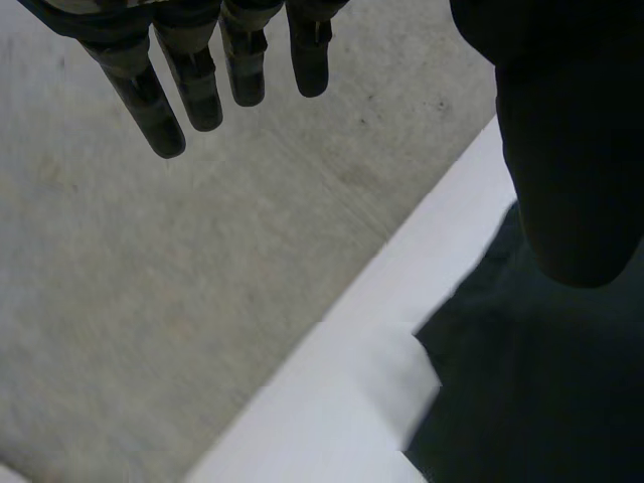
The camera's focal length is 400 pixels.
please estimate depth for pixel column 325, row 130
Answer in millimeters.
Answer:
I'd estimate 588 millimeters.
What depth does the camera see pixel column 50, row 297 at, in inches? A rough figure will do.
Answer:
Roughly 20 inches from the viewpoint.
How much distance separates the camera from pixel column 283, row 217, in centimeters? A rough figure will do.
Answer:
Maybe 58 centimeters.
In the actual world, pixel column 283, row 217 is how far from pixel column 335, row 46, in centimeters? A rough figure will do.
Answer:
It's about 27 centimeters.
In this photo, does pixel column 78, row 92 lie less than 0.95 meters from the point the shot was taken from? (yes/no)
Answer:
yes
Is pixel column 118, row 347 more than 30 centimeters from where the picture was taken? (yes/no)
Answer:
yes
